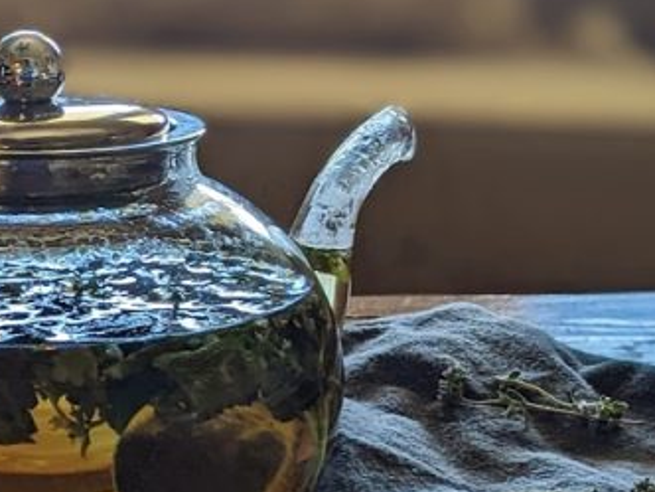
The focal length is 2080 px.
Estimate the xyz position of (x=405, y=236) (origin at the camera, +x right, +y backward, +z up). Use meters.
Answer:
(0.07, -1.81, 0.01)

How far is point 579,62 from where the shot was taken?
6.72 feet

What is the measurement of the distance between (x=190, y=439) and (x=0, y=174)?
0.10 meters

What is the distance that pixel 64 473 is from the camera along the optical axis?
57 cm

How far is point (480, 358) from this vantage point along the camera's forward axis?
87 cm

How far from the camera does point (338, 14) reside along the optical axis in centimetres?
209

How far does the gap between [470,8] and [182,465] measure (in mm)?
1554

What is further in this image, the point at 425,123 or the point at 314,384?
the point at 425,123

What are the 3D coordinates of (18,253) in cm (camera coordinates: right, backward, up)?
(-9, -61, 0)

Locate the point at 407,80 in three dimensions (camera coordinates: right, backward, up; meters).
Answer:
(0.07, -1.95, 0.15)

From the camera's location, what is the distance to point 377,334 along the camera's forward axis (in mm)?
929

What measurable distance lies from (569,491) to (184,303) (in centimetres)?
18

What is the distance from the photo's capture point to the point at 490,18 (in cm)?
210

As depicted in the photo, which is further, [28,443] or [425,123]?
[425,123]

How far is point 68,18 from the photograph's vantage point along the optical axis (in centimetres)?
208

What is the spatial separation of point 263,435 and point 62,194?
0.09 m

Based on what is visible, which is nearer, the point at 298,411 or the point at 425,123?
the point at 298,411

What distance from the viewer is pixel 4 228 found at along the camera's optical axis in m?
0.61

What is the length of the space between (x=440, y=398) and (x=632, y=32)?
53.6 inches

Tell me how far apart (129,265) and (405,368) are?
0.86ft

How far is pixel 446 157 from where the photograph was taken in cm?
181
